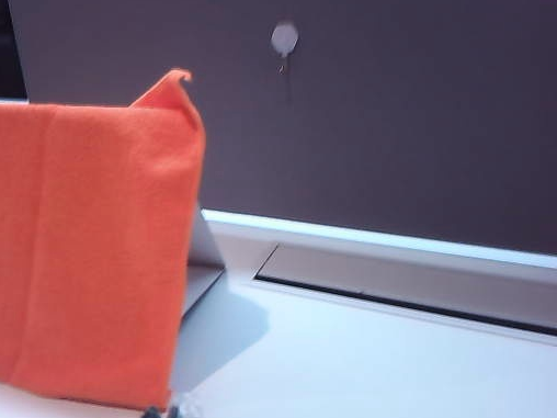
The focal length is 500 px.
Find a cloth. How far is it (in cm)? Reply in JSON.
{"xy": [52, 246], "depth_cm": 42.4}
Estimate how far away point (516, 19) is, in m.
0.48
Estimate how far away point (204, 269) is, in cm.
59.7
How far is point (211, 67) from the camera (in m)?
0.63
